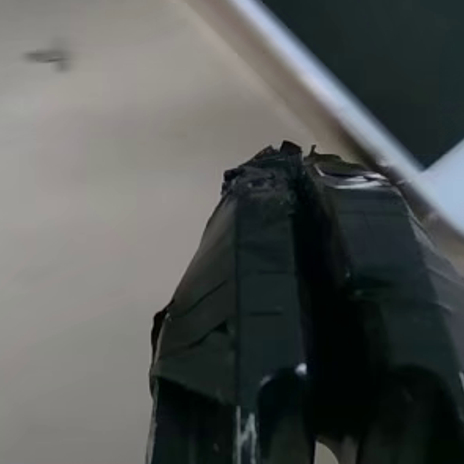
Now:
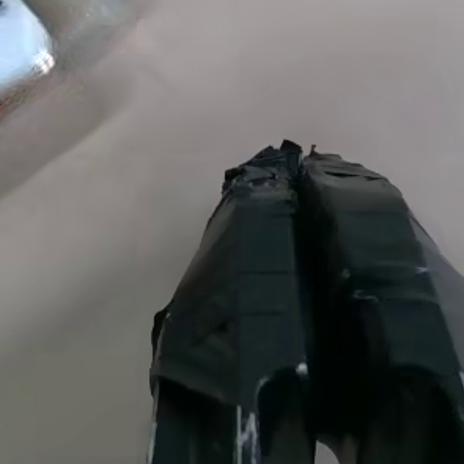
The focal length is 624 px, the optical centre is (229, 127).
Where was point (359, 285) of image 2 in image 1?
on the gripper
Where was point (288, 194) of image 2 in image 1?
on the gripper
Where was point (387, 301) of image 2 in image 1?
on the gripper
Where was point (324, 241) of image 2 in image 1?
on the gripper
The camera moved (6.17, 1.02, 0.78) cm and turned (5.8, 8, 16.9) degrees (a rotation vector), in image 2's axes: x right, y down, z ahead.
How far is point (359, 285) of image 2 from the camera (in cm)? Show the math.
Same point in image 1: it moves with the camera, so can't triangulate
Estimated depth ≈ 6.2 cm
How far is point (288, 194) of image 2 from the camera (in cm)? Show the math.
Same point in image 1: it moves with the camera, so can't triangulate
Estimated depth ≈ 7.9 cm
